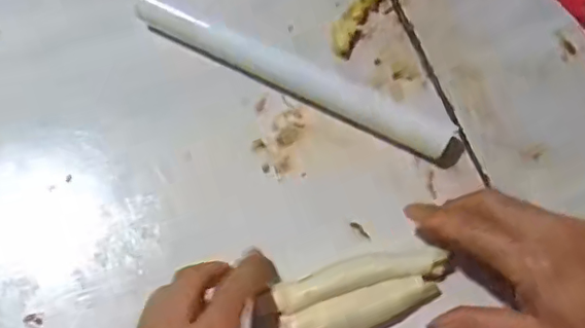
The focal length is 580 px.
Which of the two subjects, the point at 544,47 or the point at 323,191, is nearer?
the point at 544,47

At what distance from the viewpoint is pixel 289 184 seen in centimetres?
48.0

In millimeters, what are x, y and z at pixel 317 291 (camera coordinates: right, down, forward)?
(16, 79, 356)

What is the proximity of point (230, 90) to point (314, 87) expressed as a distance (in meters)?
0.09

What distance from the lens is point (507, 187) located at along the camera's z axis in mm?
400

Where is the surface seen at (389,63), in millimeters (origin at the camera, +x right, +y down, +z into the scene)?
(71, -73, 426)

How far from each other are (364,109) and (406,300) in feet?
0.43

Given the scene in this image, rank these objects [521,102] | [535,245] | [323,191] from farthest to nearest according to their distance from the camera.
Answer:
1. [323,191]
2. [521,102]
3. [535,245]

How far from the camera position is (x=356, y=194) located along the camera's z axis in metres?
0.47

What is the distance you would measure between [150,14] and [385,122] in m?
0.18

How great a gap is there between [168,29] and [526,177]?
269mm

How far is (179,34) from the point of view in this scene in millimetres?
410

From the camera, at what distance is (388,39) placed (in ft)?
1.42

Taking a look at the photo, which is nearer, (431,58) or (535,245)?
(535,245)

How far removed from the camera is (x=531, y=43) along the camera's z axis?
1.402 ft

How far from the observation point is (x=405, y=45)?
1.415 ft

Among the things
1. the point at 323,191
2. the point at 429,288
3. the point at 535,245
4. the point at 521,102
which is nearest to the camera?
the point at 535,245

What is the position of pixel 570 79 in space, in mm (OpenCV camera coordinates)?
(200, -60, 424)

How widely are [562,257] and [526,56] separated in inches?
7.12

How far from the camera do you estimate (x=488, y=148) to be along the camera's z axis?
0.41 meters

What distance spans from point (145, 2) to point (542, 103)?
28.9 centimetres

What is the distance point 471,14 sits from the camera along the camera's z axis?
43.7 cm

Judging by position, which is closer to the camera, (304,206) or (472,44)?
(472,44)
